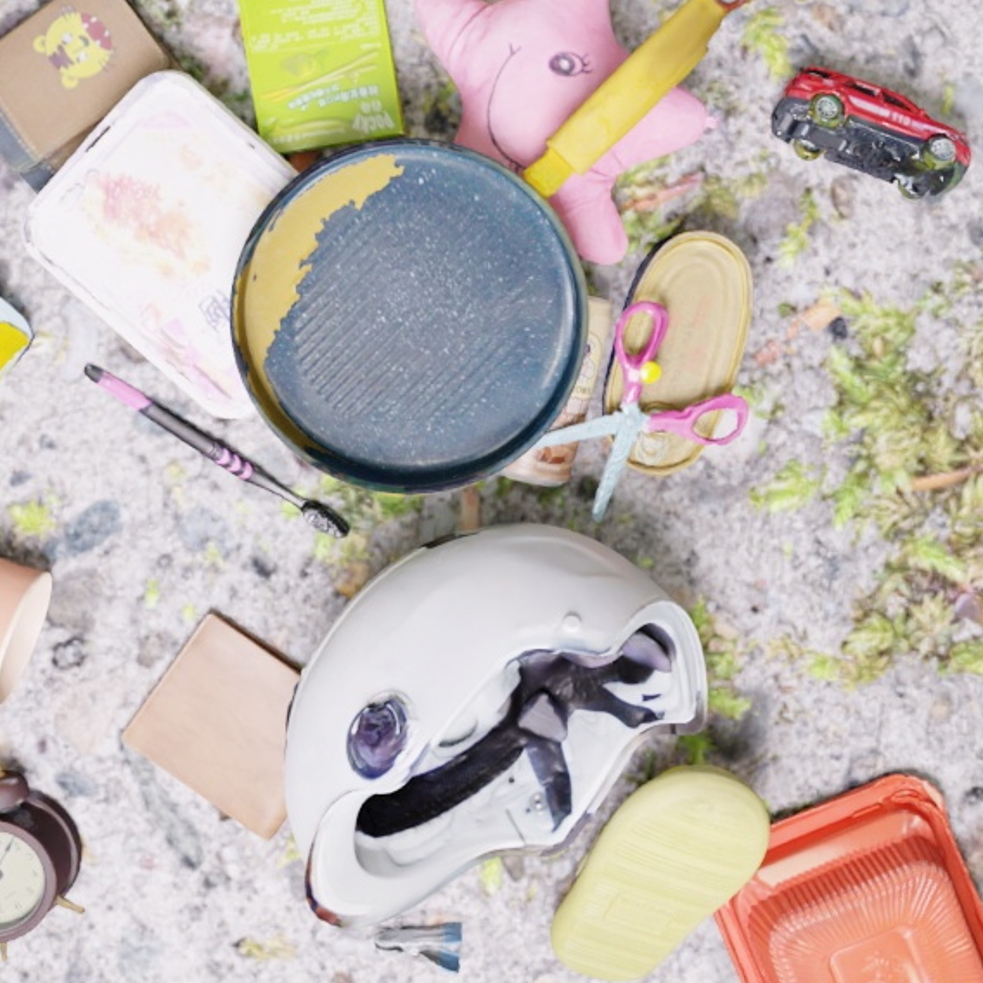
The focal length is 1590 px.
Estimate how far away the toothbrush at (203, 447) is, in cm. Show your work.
Edge pixels: (86, 368), (349, 534)
Physical size across the line of sight ≈ 18.9 cm
Size in the image = √((349 - 86)² + (534 - 368)²) = 311 px
Depth = focal length · physical size / size in the image = 1590 · 18.9 / 311 = 96.6 cm
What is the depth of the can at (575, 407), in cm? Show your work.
Edge pixels: (611, 303), (523, 483)
Physical size across the line of sight ≈ 12.0 cm
Size in the image = √((611 - 523)² + (483 - 303)²) = 200 px
Depth = focal length · physical size / size in the image = 1590 · 12.0 / 200 = 95.4 cm
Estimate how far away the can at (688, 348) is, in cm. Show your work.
Edge pixels: (705, 231), (651, 475)
Physical size across the line of sight ≈ 15.1 cm
Size in the image = √((705 - 651)² + (475 - 231)²) = 250 px
Depth = focal length · physical size / size in the image = 1590 · 15.1 / 250 = 96.0 cm
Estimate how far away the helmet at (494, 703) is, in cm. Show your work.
Edge pixels: (284, 799), (692, 620)
Physical size across the line of sight ≈ 25.4 cm
Size in the image = √((692 - 284)² + (799 - 620)²) = 446 px
Depth = focal length · physical size / size in the image = 1590 · 25.4 / 446 = 90.6 cm
